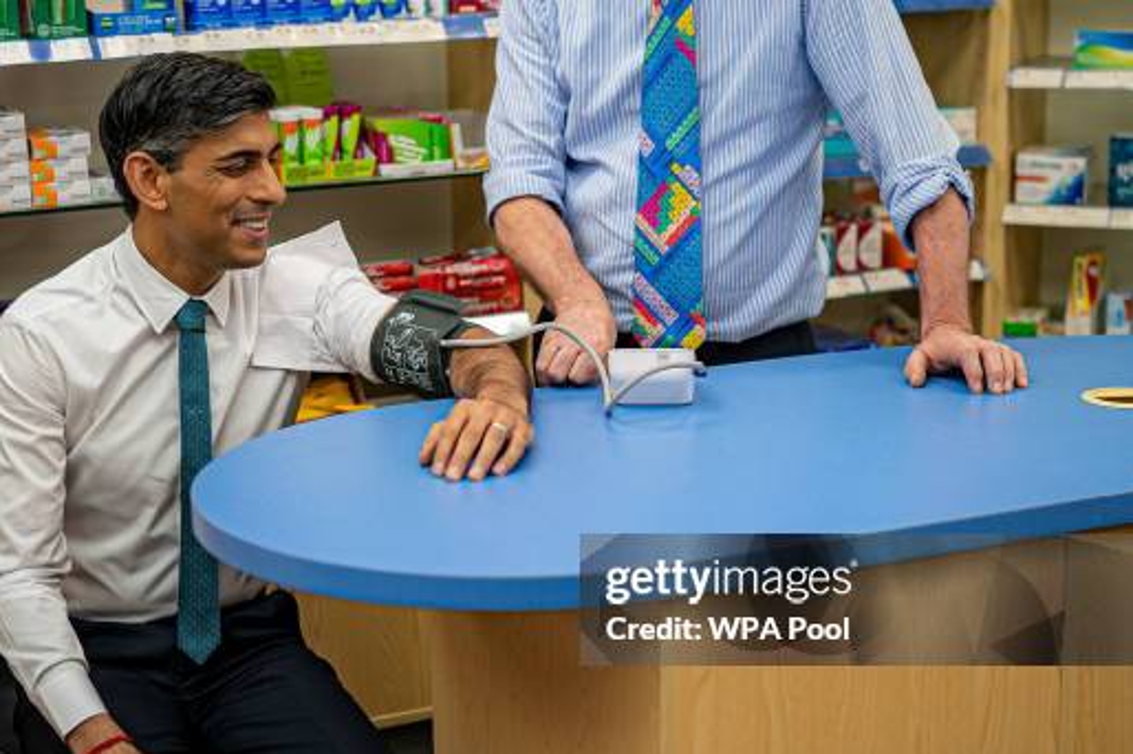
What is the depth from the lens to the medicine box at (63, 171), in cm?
391.4
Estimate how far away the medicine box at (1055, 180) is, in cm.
500.8
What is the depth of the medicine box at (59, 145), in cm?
390.4
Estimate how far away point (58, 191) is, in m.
3.920
